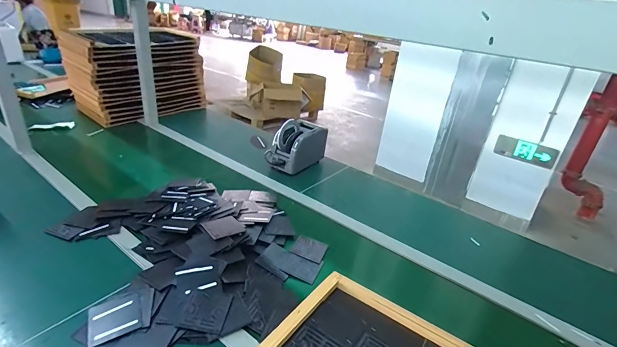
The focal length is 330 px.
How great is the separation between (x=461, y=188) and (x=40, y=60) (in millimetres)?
2818

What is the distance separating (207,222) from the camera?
30.50 inches

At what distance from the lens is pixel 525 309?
0.682m

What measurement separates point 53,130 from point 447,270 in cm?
142.2

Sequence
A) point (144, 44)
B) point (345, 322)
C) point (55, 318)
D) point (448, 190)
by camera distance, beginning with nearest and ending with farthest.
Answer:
point (345, 322)
point (55, 318)
point (144, 44)
point (448, 190)

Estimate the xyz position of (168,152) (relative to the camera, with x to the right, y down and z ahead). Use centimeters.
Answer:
(-56.9, -8.5, 135.4)

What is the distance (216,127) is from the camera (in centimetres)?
180.6

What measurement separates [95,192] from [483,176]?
7.393ft

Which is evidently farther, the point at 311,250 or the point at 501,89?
the point at 501,89

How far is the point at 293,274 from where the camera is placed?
2.363 ft

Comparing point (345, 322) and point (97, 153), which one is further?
point (97, 153)

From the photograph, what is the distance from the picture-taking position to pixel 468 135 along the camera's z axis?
223.9cm

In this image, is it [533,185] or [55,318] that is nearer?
[55,318]

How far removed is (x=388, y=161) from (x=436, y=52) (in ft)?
2.783

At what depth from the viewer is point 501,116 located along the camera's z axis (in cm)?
207.8

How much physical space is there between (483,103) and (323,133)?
142.3 centimetres

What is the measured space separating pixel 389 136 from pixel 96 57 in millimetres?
1969

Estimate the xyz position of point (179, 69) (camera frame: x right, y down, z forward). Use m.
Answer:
(-0.559, -0.452, 1.443)

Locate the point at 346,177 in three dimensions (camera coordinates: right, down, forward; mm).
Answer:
(134, 13, 1174)

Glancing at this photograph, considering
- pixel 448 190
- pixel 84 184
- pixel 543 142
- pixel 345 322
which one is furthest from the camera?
pixel 448 190

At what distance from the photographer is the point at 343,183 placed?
1.177 metres

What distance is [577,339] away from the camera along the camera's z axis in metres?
0.636

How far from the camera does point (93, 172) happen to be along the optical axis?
137.3 cm
